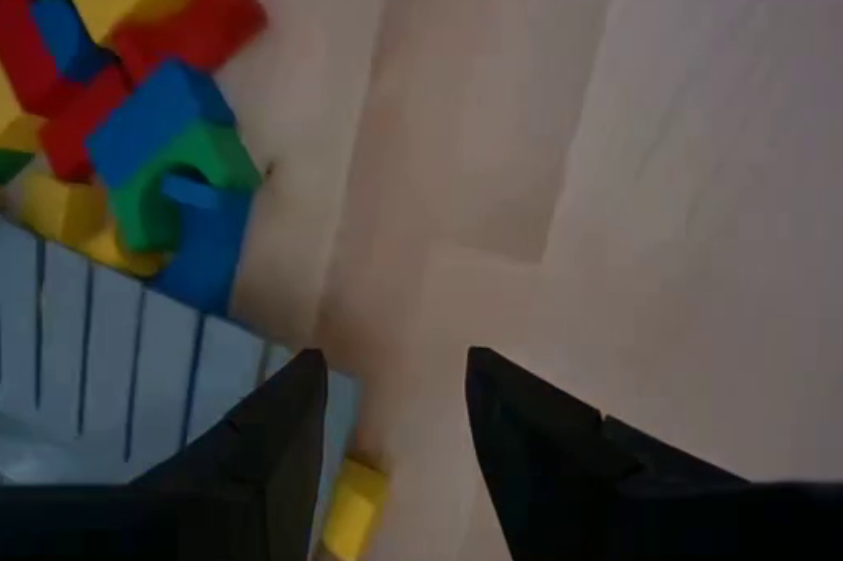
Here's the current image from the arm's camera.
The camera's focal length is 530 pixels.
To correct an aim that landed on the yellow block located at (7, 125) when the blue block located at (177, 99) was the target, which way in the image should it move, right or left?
right

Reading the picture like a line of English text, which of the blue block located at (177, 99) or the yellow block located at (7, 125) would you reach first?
the yellow block

